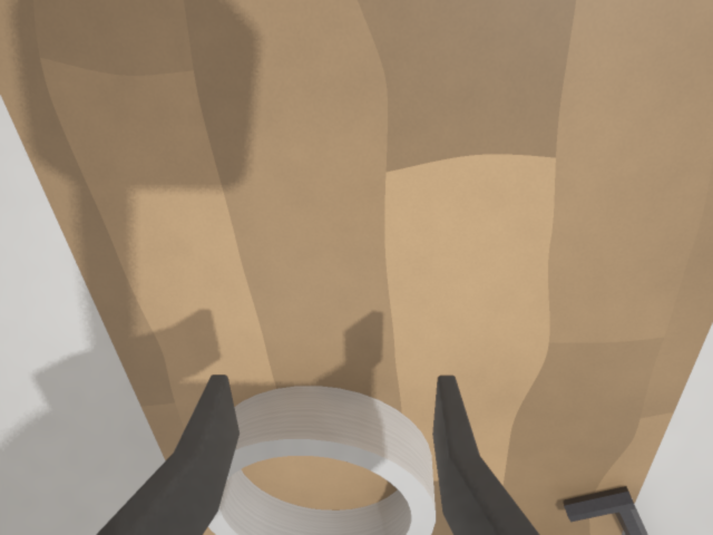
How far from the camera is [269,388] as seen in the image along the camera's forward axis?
0.196 m

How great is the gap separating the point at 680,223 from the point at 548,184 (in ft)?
0.134

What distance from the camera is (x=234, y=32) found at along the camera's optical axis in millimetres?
125

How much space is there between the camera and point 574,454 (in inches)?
8.16

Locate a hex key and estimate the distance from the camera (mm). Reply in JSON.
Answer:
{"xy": [605, 506], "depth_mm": 214}

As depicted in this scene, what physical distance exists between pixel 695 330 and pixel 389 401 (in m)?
0.107

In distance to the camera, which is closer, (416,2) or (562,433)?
(416,2)

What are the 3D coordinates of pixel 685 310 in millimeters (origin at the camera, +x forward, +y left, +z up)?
(163, -105, -14)

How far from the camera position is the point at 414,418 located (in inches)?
7.91

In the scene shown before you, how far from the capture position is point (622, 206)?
0.144 meters

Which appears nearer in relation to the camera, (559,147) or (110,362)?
(559,147)

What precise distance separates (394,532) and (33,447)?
0.164 m

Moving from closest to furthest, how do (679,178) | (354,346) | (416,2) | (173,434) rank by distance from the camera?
(416,2), (679,178), (354,346), (173,434)

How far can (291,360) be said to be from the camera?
0.187 meters

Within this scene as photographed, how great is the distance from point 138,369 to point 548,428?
6.31 inches

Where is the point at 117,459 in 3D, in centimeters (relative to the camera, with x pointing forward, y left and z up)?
(23.0, 10.8, -8.7)

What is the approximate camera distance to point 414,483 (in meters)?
0.185

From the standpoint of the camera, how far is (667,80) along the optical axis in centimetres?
12.5
